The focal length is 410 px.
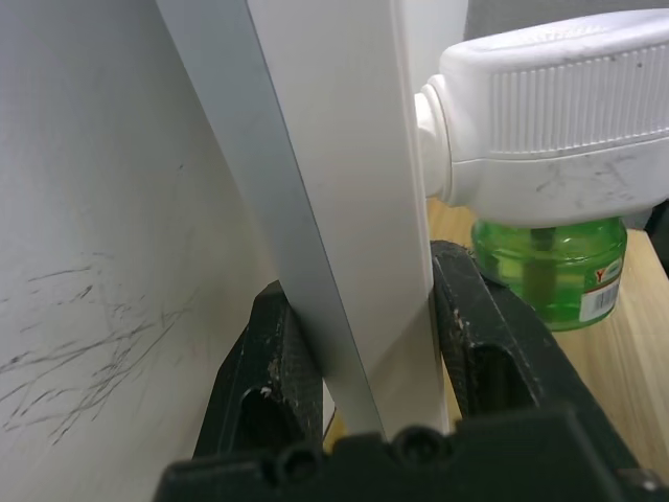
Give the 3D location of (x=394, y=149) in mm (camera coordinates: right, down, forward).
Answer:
(9, -15, 63)

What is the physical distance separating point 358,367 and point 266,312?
22 mm

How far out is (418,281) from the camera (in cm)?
7.3

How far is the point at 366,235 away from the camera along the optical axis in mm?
67

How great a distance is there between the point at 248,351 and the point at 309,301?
0.046ft

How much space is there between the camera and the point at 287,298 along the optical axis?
0.078 m

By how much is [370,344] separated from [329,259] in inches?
0.82

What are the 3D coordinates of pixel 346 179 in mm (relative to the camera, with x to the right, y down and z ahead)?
(2, -11, 63)

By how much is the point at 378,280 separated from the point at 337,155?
2.3cm

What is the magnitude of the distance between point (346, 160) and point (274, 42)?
0.019 m

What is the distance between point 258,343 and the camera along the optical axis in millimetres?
70

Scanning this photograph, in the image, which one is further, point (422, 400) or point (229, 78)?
point (422, 400)

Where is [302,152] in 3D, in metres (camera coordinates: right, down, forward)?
(-0.005, -0.015, 0.061)

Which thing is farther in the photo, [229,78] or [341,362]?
[341,362]

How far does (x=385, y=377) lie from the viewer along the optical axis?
3.32 inches

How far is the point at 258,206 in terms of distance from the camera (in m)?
0.068

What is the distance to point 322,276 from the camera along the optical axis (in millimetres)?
71

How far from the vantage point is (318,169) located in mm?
62

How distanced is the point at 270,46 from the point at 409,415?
0.080 meters

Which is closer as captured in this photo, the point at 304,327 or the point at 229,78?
the point at 229,78

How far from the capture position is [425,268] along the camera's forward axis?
0.072m
